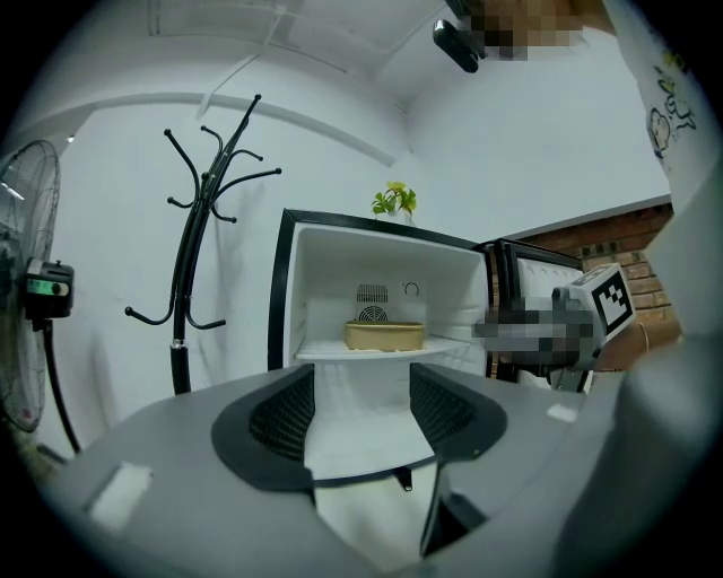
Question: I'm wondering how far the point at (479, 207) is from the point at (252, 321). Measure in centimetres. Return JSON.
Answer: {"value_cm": 114.0}

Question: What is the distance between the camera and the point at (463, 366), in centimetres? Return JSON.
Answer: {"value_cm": 33.7}

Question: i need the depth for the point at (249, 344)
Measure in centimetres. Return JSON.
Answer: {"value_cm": 54.2}

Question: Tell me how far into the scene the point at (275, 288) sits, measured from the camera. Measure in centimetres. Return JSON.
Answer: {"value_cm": 21.5}

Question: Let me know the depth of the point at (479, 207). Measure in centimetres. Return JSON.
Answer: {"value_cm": 71.8}

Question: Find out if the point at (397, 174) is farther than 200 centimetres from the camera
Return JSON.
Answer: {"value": false}

